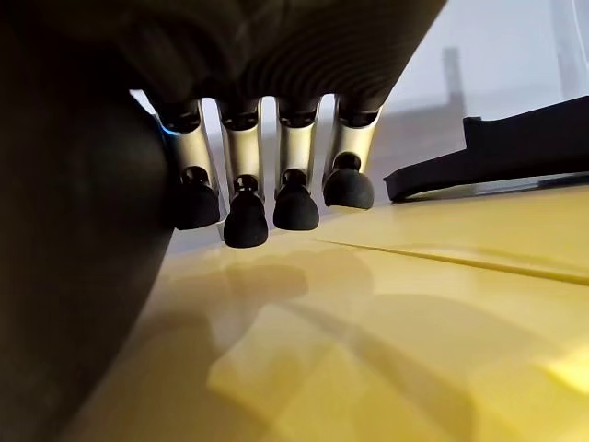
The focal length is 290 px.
1. Please report the distance between the lens and the point at [490, 208]. In mm, please.
153
2. Please report the distance between the lens and the point at [150, 187]. In mm, please.
76
3. Please report the distance between the lens and the point at [187, 399]. In mm, please.
65
4. Please report the distance between the lens and the point at [155, 220]. In mm, please.
80
5. Please report the distance between the lens and the point at [433, 241]. In mm, please.
120
6. Please report the distance between the lens and the point at [533, 261]. In mm, please.
82
7. I'd like the distance from the camera to the point at [202, 308]. In mm, please.
109
8. What's the length of the vector from the point at [155, 220] to the point at [433, 241]? In mm, please.
106
